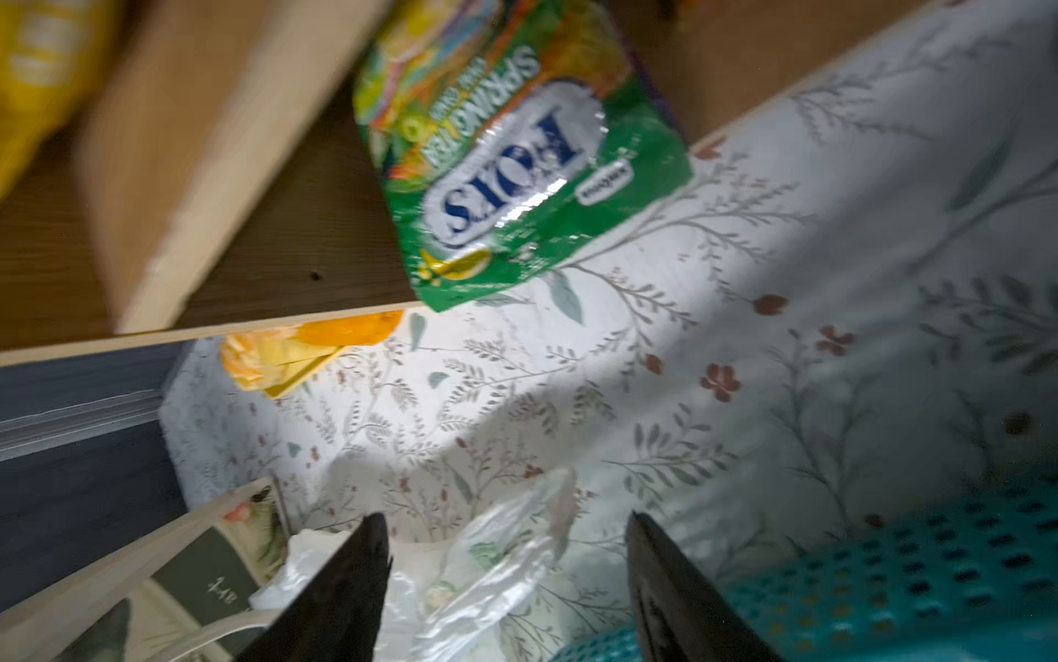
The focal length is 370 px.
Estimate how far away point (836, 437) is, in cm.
15.7
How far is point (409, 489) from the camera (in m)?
0.320
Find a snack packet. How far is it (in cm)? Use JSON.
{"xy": [523, 145], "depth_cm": 15.3}
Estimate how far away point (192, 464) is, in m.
0.638
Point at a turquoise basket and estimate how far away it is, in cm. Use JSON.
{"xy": [923, 577], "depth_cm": 11.4}
